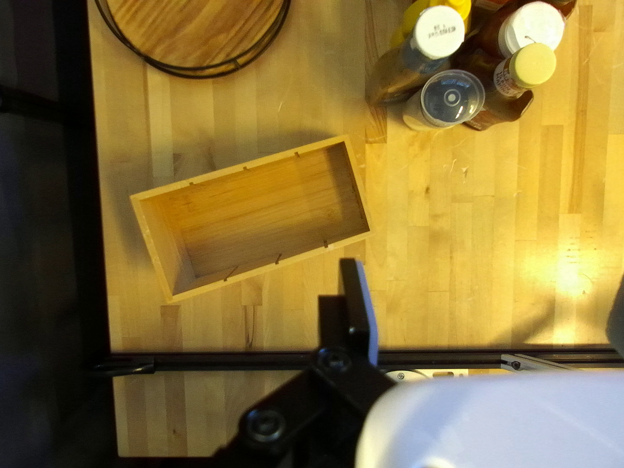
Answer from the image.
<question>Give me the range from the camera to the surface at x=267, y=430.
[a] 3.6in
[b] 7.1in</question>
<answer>[a]</answer>
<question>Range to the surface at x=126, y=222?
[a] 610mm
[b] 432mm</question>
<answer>[a]</answer>
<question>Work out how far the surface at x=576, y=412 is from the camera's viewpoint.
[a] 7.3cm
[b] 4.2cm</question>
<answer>[a]</answer>
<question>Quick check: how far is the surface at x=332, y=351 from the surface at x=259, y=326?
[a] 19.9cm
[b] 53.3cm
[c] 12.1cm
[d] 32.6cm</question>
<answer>[b]</answer>
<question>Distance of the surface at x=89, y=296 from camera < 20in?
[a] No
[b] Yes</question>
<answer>[a]</answer>
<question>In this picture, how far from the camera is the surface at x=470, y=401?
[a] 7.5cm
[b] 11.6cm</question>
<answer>[a]</answer>
